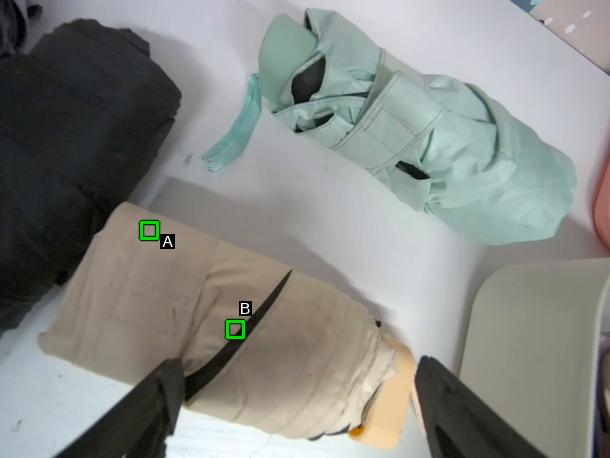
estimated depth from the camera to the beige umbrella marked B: 10.8 cm
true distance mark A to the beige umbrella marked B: 5.3 cm
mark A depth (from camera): 10.7 cm
